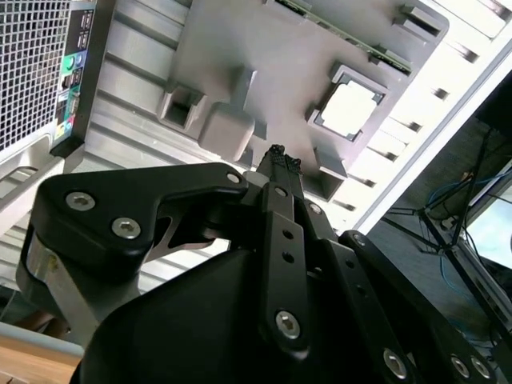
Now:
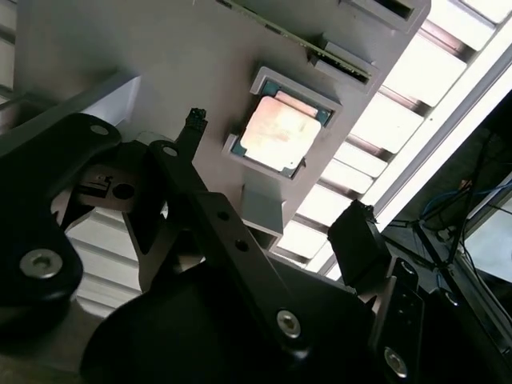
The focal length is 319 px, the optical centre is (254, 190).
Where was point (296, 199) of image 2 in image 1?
[352, 158]
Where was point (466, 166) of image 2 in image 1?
[468, 159]
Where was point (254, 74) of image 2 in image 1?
[333, 69]
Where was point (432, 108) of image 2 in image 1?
[448, 93]
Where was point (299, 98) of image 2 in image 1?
[363, 85]
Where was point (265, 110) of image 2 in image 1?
[340, 93]
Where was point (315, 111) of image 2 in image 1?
[373, 94]
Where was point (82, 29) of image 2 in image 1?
[223, 39]
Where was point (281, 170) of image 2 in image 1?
[346, 135]
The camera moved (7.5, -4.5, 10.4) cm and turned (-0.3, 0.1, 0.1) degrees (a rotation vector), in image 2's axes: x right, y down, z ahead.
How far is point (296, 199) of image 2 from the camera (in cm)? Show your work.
Match in image 1: (352, 158)
Lens distortion: small
Corrected for the turn = (352, 158) rotated by (0.3, -0.1, -0.1) degrees = (351, 156)
Disparity in x = 351 - 296 = 55 px
Pixels from centre = 351 - 254 = 97 px
Depth = (focal length * move right - pixels from centre * move ahead) / disparity = (319 * 7.5 - 97 * 10.4) / 55 = (2392.5 - 1008.8) / 55 = 1383.7 / 55 = 25.2 cm
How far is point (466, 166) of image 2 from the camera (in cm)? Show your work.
Match in image 1: (468, 159)
Lens distortion: small
Corrected for the turn = (468, 159) rotated by (0.3, -0.1, -0.1) degrees = (467, 157)
Disparity in y = 157 - 166 = -9 px, too small to triangulate
Depth ≈ 116.6 cm
